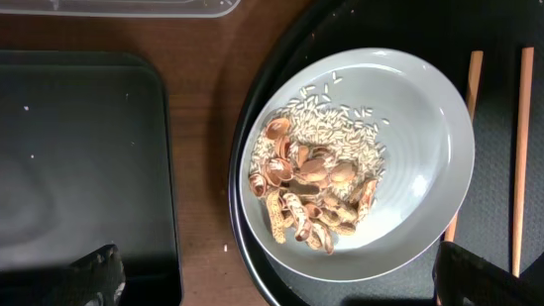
Q: The surface at (535,300) is how far from the camera, in mm?
A: about 61 millimetres
Q: Find the distance between the surface at (445,1) and the camera. Measure in mm.
A: about 232 millimetres
Q: Along the viewing direction, how far away is the surface at (534,154), in mm?
A: about 283 millimetres
Q: What distance is the surface at (125,91) from the camera at, in mm?
A: about 220 millimetres
Q: What's the z-distance of the surface at (245,146) from the camera, in mm?
A: about 221 millimetres
Q: Report the depth value at the surface at (294,179). Measure in mm.
A: about 242 millimetres
